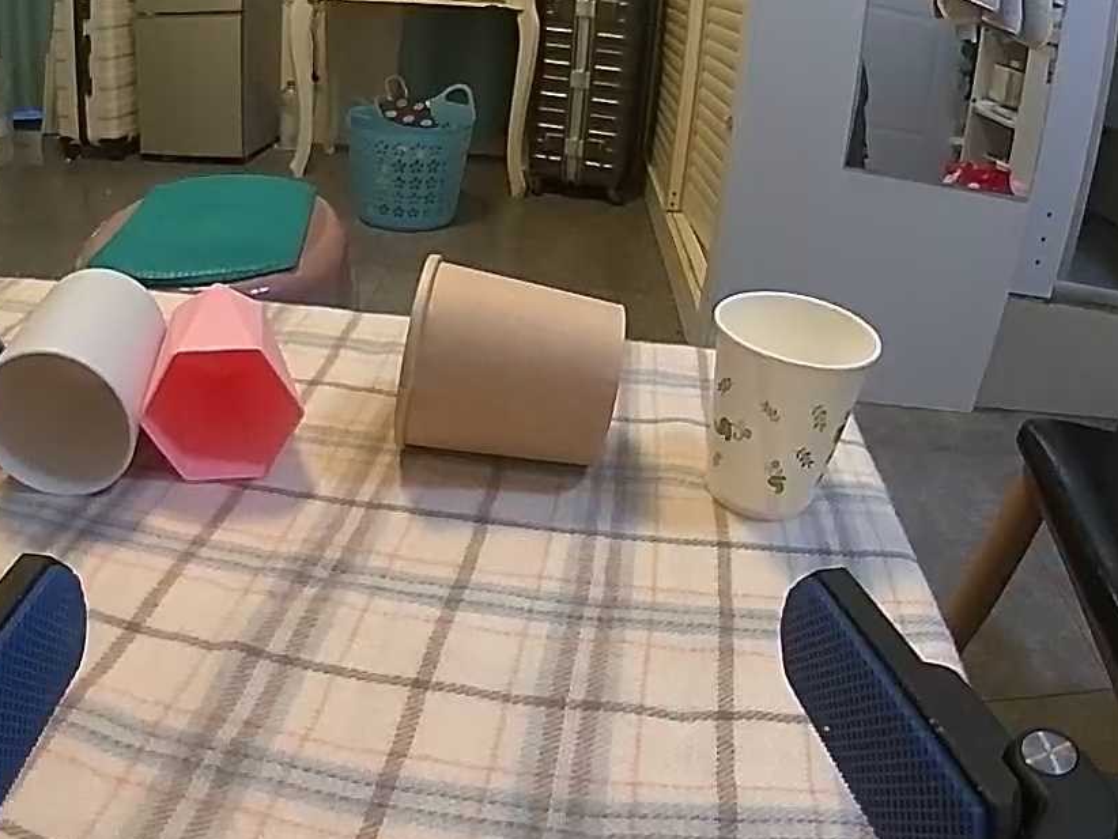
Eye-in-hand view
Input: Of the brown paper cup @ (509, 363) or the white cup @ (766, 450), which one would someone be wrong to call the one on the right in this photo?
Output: the brown paper cup
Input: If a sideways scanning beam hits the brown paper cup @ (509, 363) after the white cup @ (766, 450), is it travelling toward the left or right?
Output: left
